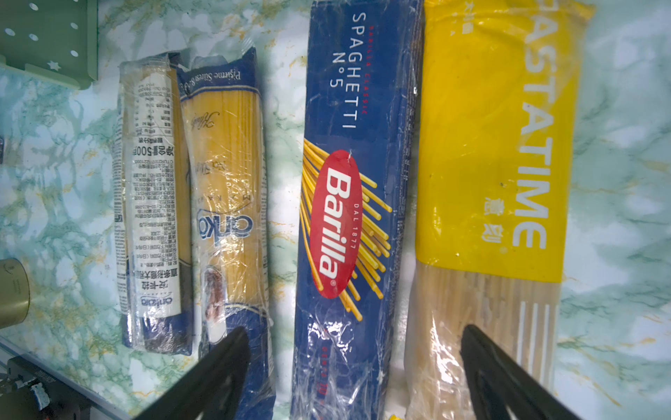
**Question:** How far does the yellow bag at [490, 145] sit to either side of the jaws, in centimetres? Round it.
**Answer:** 7 right

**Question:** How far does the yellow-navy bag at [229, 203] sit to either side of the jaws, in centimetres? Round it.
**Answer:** 10 left

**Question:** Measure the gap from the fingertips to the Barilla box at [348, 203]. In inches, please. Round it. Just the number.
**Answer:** 3

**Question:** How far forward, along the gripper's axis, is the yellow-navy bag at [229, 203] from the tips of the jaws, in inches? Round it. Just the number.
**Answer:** 4

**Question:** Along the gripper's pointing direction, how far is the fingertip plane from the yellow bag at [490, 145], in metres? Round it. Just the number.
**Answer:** 0.06

